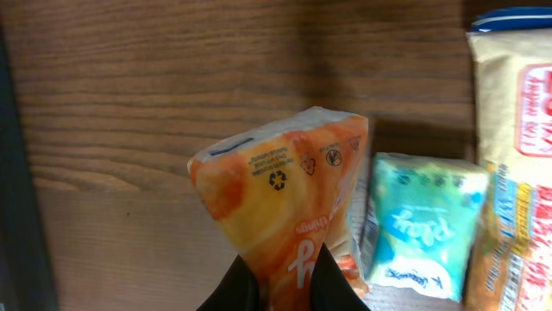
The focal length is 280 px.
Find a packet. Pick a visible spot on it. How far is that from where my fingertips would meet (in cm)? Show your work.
Where the fingertips would meet: at (275, 255), depth ~ 9.5 cm
Packet: at (428, 189), depth ~ 13.5 cm
Ahead = object depth - fingertip depth = 13.5 - 9.5 = 4.0 cm
Right of the fingertips ~ 7.4 cm
Down from the fingertips ~ -1.8 cm
Total distance = sqrt(ahead**2 + right**2 + down**2) = sqrt(4.0**2 + 7.4**2 + (-1.8)**2) = 8.6 cm
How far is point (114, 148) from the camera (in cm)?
20.8
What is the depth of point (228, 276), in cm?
6.9
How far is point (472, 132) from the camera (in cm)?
15.2
